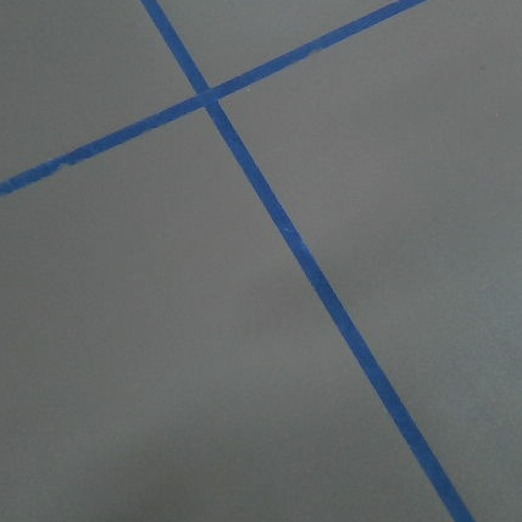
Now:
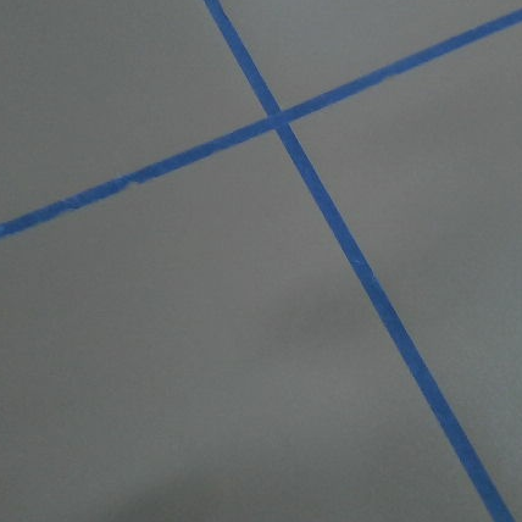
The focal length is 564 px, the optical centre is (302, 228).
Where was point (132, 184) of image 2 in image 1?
[64, 166]
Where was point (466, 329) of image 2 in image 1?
[393, 289]
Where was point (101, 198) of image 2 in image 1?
[34, 181]
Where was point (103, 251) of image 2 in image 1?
[37, 233]
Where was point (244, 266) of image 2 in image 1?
[178, 241]
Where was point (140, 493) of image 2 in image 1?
[84, 461]
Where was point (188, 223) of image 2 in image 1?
[121, 202]
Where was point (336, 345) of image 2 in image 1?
[269, 311]
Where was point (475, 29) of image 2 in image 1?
[397, 2]
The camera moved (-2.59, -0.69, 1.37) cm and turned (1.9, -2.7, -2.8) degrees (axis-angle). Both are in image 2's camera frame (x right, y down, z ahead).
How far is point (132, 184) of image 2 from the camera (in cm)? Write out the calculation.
In image 1: (64, 166)
Lens distortion: small
With the camera's turn undone = (64, 166) rotated by (-1.9, 2.7, 2.8) degrees = (98, 175)
Shift in x = 98 − 132 = -34 px
Pixels from centre = 98 − 302 = -204 px
Depth = (focal length × move right − pixels from centre × move ahead) / shift = (564 × (-2.59) − (-204) × 1.37) / (-34) = (-1460.76 − (-279.48)) / (-34) = -1181.28 / (-34) = 34.7 cm
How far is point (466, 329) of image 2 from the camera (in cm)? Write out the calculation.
In image 1: (393, 289)
Lens distortion: small
With the camera's turn undone = (393, 289) rotated by (-1.9, 2.7, 2.8) degrees = (417, 314)
Shift in x = 417 − 466 = -49 px
Pixels from centre = 417 − 302 = 115 px
Depth = (focal length × move right − pixels from centre × move ahead) / shift = (564 × (-2.59) − 115 × 1.37) / (-49) = (-1460.76 − 157.55) / (-49) = -1618.31 / (-49) = 33.0 cm
